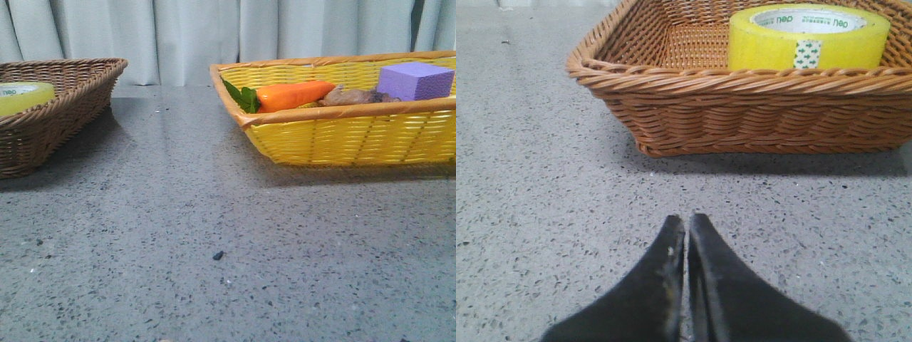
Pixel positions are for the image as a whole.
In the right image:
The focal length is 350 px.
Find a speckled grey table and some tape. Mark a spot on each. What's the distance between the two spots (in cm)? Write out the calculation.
Speckled grey table: pixel (535, 178), depth: about 21.7 cm
Tape: pixel (809, 37), depth: about 21.9 cm
Offset in the image plane: about 19.0 cm
Depth offset = 21.9 - 21.7 = 0.2 cm
Total distance = sqrt(offset in the image plane^2 + depth offset^2) = sqrt(19.0^2 + 0.2^2) = 19.0 cm
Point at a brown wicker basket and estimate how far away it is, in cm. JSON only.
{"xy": [670, 79], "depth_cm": 17.0}
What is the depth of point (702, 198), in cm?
19.9
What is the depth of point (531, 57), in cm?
40.3
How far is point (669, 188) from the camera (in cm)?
20.7
